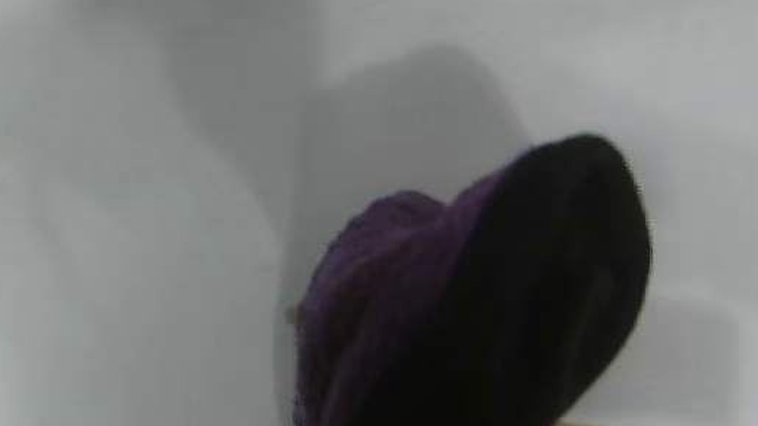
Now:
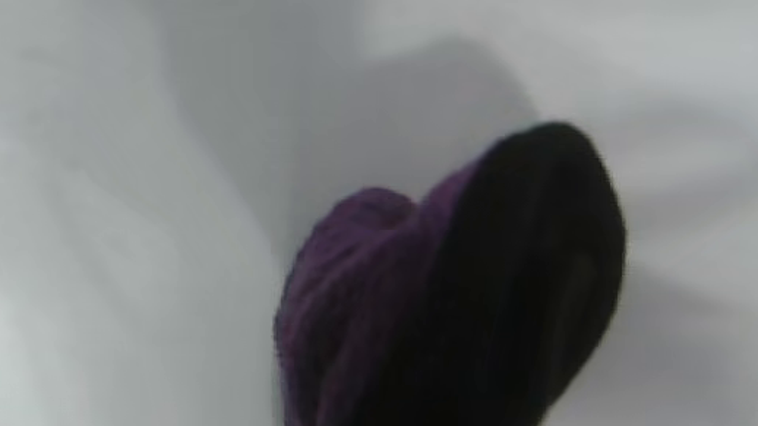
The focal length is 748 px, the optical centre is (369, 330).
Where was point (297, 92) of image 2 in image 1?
[197, 85]
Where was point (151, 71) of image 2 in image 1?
[72, 67]
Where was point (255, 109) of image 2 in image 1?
[161, 99]
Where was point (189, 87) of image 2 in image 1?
[105, 80]
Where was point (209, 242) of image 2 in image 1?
[121, 217]
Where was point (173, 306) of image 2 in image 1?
[88, 276]
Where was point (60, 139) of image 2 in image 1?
out of view
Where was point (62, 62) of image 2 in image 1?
out of view
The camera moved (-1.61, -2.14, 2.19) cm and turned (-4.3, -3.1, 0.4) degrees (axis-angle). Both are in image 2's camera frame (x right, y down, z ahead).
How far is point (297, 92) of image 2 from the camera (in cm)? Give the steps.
Same point in image 1: (197, 85)
Lens distortion: small
With the camera's turn undone = (197, 85) rotated by (4.3, 3.1, -0.4) degrees = (233, 25)
Parallax in y = 25 - 92 = -67 px
Pixels from centre = 25 - 330 = -305 px
Depth = (focal length * move down - pixels from centre * move ahead) / parallax = (748 * (-2.14) - (-305) * 2.19) / (-67) = (-1600.72 - (-667.95)) / (-67) = -932.77 / (-67) = 13.9 cm
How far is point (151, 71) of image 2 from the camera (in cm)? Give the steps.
Same point in image 1: (72, 67)
Lens distortion: small
With the camera's turn undone = (72, 67) rotated by (4.3, 3.1, -0.4) degrees = (108, 10)
Parallax in y = 10 - 71 = -61 px
Pixels from centre = 10 - 330 = -320 px
Depth = (focal length * move down - pixels from centre * move ahead) / parallax = (748 * (-2.14) - (-320) * 2.19) / (-61) = (-1600.72 - (-700.8)) / (-61) = -899.92 / (-61) = 14.8 cm
